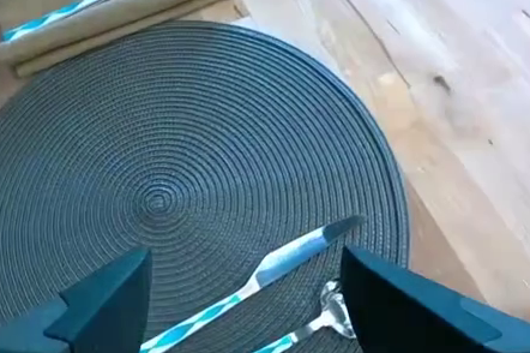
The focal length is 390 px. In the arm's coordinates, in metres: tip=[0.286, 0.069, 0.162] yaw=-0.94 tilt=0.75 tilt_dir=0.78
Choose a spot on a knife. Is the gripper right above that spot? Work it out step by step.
Knife: pixel (288, 263)
Spot straight below the gripper: (262, 316)
Gap right in the image ~ 0.021 m
Gap up in the image ~ 0.037 m
Image right, in the arm's axes = (cos(yaw), sin(yaw)) = (cos(-0.94), sin(-0.94)) = (0.590, -0.808)
Image up, in the arm's axes = (-sin(yaw), cos(yaw)) = (0.808, 0.590)
Move = gap right * image right + gap up * image up = 0.021 * (0.590, -0.808) + 0.037 * (0.808, 0.590) = (0.042, 0.005) m
Target = tip + move = (0.286, 0.069) + (0.042, 0.005) = (0.328, 0.074) m
Length of the move = sqrt(0.042**2 + 0.005**2) = 0.042 m
Lined up (within 0.02 m)? 0.042 >= 0.02, so no
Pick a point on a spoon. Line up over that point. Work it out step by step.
Spoon: pixel (329, 317)
Spot straight below the gripper: (262, 316)
Gap right in the image ~ 0.045 m
Gap up in the image ~ -0.001 m
Image right, in the arm's axes = (cos(yaw), sin(yaw)) = (cos(-0.94), sin(-0.94)) = (0.590, -0.808)
Image up, in the arm's axes = (-sin(yaw), cos(yaw)) = (0.808, 0.590)
Move = gap right * image right + gap up * image up = 0.045 * (0.590, -0.808) + (-0.001) * (0.808, 0.590) = (0.026, -0.037) m
Target = tip + move = (0.286, 0.069) + (0.026, -0.037) = (0.312, 0.032) m
Length of the move = sqrt(0.026**2 + (-0.037)**2) = 0.045 m
Lined up already (within 0.02 m)? 0.045 >= 0.02, so no
